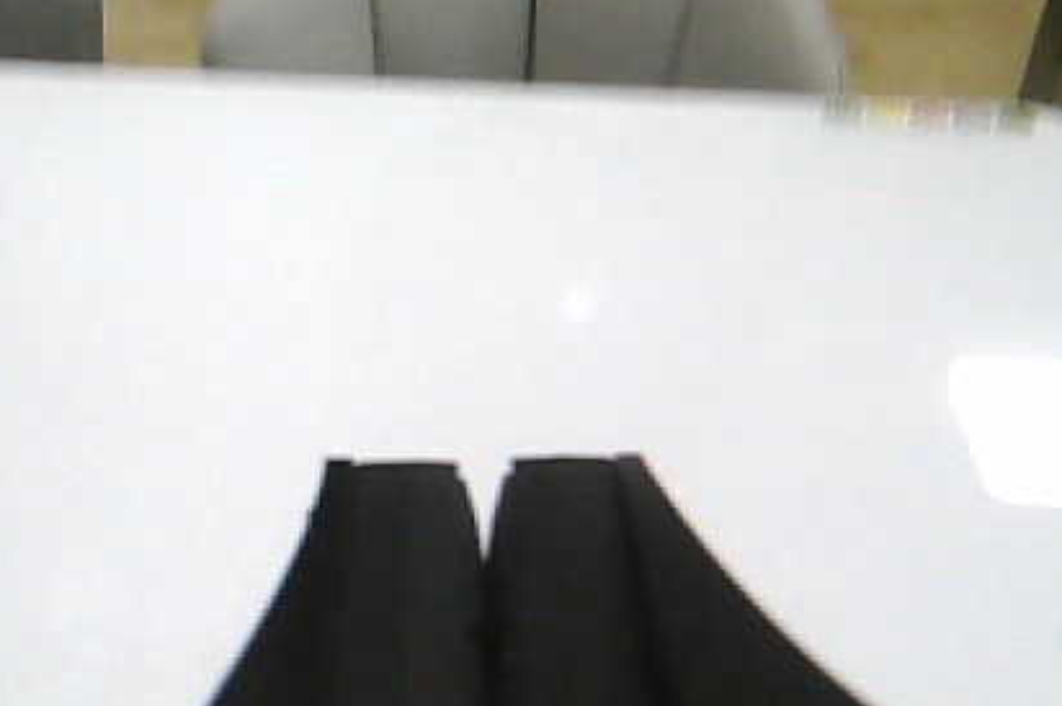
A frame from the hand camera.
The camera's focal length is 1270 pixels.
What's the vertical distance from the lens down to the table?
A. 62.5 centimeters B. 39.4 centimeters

B

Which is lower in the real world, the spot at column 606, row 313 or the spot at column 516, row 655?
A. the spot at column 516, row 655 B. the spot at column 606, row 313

B

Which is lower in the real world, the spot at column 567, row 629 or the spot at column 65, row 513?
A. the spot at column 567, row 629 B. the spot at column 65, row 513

B

